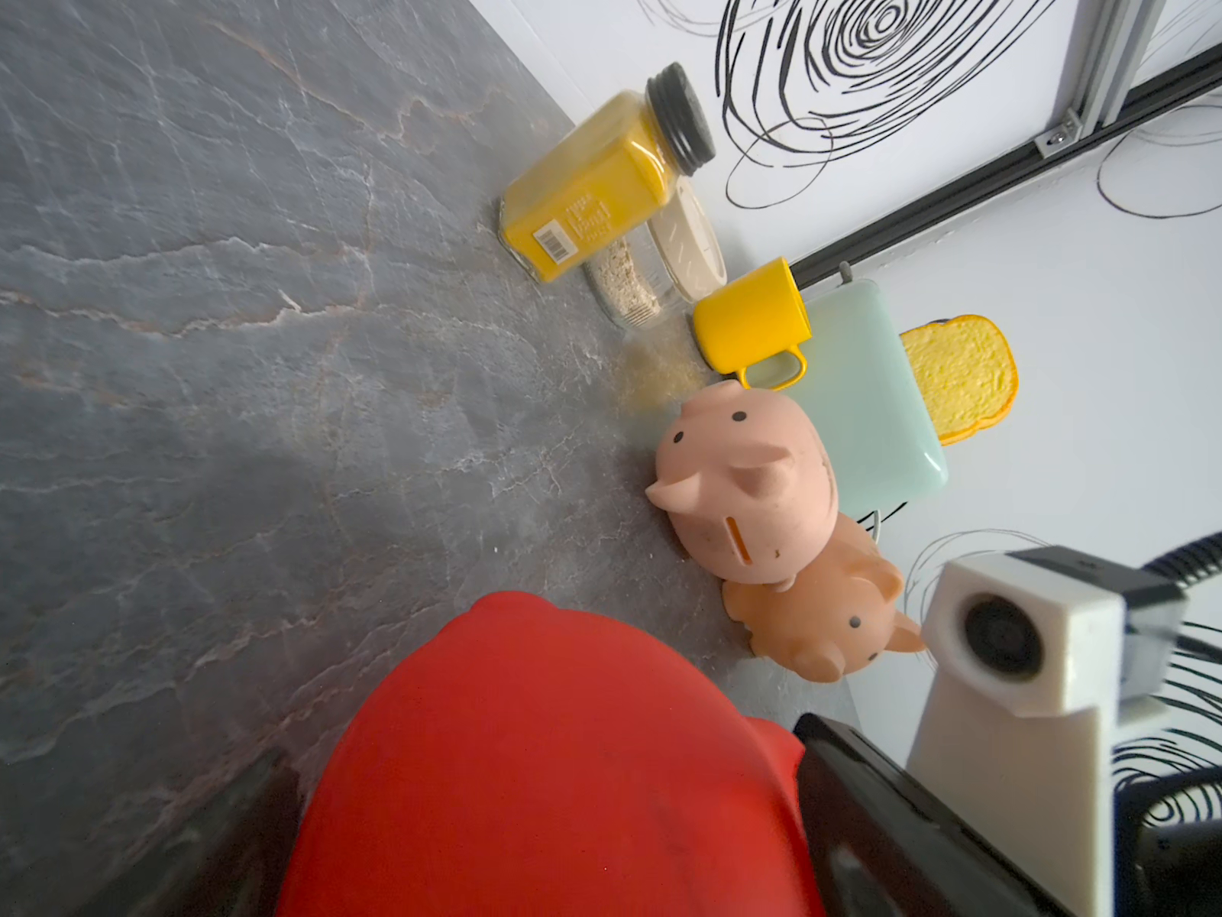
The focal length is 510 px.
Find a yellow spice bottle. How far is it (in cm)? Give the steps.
Position in the image: (606, 176)
Edges: (573, 131), (645, 219)
Size in pixels = √((645 - 573)² + (219 - 131)²) = 114 px
True size ≈ 5.4 cm
Distance from the camera = focal length · true size / size in pixels = 510 · 5.4 / 114 = 24.2 cm
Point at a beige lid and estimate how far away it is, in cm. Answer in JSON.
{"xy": [683, 234], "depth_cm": 31.3}
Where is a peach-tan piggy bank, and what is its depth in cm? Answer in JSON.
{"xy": [825, 625], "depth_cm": 33.0}
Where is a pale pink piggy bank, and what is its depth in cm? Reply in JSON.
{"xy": [744, 488], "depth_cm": 27.9}
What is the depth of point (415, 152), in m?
0.237
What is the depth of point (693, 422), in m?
0.308
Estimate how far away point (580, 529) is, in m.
0.256
